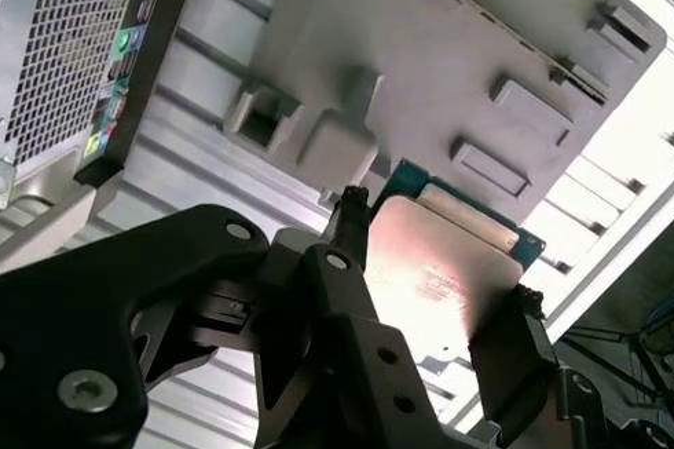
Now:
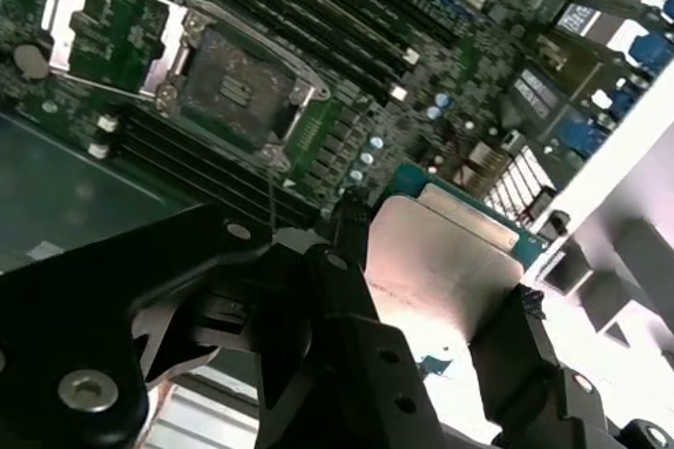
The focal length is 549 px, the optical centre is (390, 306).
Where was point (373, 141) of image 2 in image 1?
out of view
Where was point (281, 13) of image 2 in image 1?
out of view
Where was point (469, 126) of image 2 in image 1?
out of view
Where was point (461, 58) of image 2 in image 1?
out of view
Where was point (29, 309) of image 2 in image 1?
on the gripper
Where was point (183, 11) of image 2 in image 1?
out of view
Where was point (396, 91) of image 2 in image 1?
out of view
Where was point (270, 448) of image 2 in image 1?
on the gripper
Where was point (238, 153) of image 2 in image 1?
out of view
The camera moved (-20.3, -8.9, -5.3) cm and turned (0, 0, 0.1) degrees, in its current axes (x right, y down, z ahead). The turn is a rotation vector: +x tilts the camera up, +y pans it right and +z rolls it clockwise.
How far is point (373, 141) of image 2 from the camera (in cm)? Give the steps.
In image 1: out of view, so can't triangulate
Estimated depth ≈ 35.1 cm
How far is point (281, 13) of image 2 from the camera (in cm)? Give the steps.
In image 1: out of view, so can't triangulate
Estimated depth ≈ 31.9 cm
